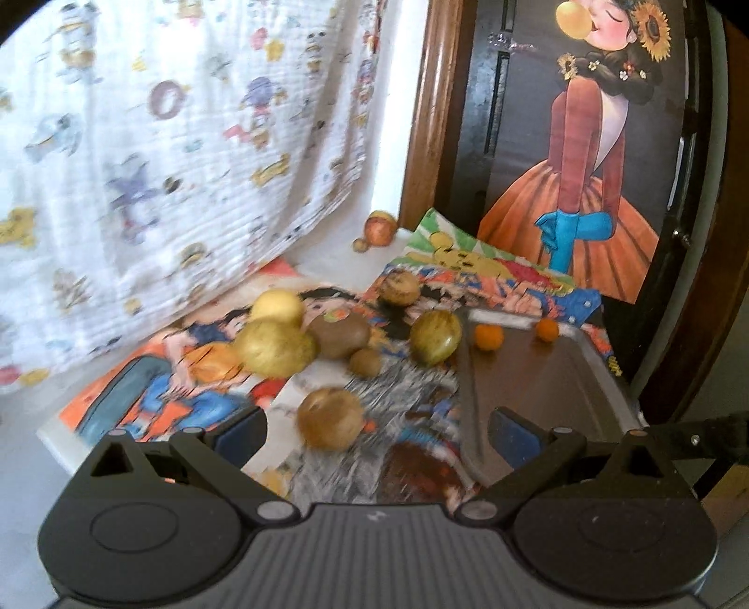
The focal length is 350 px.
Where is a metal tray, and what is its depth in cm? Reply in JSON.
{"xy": [560, 383], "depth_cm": 34.9}
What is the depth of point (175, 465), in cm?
7.9
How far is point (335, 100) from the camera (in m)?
0.46
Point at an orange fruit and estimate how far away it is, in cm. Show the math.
Location: (487, 337)
Endpoints: (473, 336), (503, 339)
Span in the image = √((503 - 473)² + (339 - 336)²) = 30 px
Actual span ≈ 3.6 cm
Distance = focal length · actual span / span in the image = 350 · 3.6 / 30 = 42.0 cm
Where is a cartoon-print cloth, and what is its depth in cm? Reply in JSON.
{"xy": [175, 140], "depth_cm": 22.7}
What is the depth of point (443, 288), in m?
0.54
